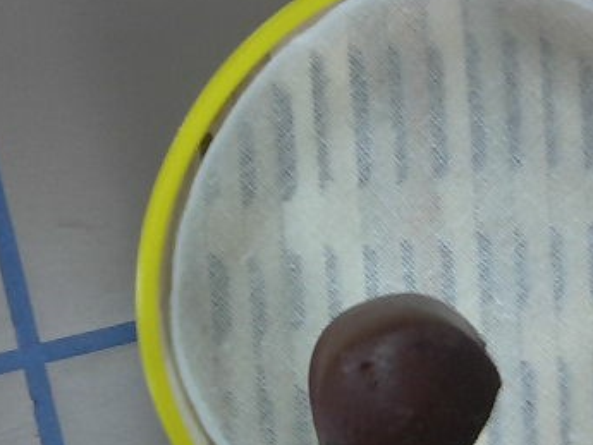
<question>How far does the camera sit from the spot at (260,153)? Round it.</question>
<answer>~28 cm</answer>
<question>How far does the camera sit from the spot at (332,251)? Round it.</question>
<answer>~29 cm</answer>
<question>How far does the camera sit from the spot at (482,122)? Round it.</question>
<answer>~28 cm</answer>
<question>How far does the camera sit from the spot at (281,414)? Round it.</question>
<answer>~29 cm</answer>
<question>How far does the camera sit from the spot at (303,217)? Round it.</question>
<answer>~29 cm</answer>
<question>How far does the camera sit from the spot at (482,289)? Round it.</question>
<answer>~29 cm</answer>
